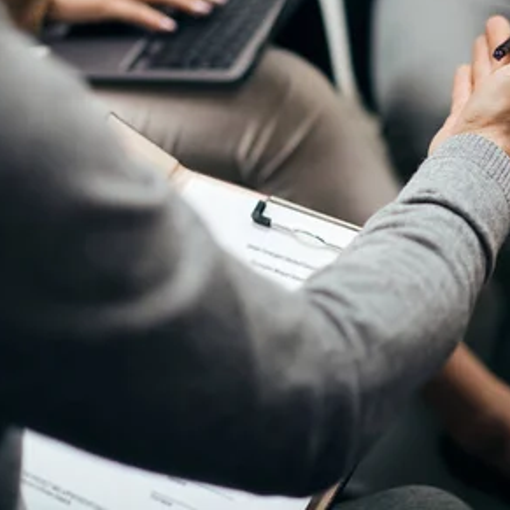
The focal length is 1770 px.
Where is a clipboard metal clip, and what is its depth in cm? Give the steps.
Position in the image: (290, 230)
Opposite edges: (253, 211), (342, 251)
Size in pixels = √((342 − 253)² + (251 − 211)²) = 98 px
Actual size ≈ 8.1 cm
Distance from the camera = focal length × actual size / size in pixels = 1770 × 8.1 / 98 = 146.3 cm
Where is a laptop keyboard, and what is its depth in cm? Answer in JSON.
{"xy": [225, 20], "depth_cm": 183.5}
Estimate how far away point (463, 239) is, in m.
1.255
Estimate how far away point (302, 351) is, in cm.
116.5
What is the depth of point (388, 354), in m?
1.201
